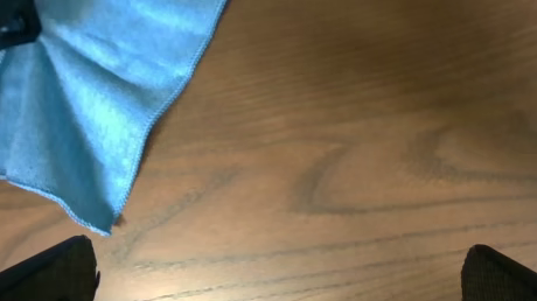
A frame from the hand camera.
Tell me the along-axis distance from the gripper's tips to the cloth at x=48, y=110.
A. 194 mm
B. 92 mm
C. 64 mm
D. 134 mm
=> A. 194 mm
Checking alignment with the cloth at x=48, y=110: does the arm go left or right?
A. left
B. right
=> A. left
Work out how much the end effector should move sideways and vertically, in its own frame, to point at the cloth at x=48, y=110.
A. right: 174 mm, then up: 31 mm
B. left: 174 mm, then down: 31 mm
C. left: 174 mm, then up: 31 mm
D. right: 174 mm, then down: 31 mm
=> B. left: 174 mm, then down: 31 mm
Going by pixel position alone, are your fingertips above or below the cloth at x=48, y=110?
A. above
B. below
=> B. below
